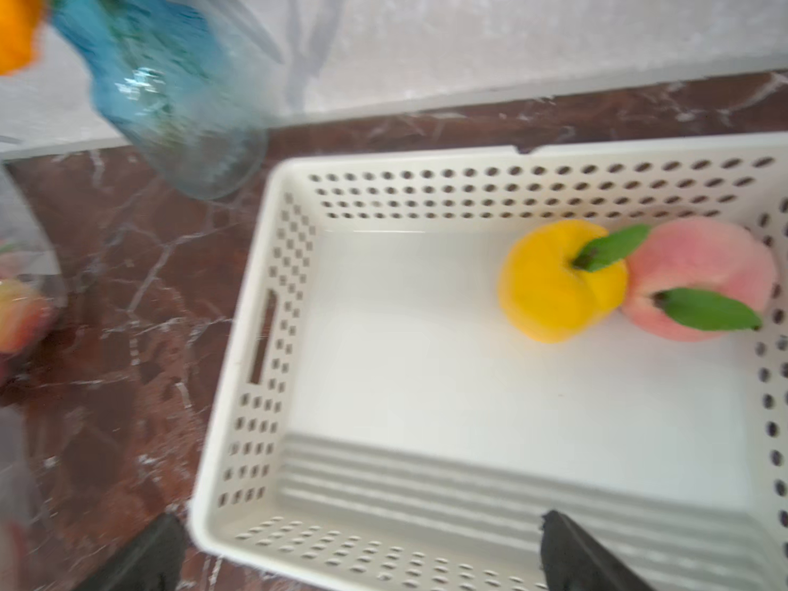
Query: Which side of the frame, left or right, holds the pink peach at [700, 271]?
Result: right
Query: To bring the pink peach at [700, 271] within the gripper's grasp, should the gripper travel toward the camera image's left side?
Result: no
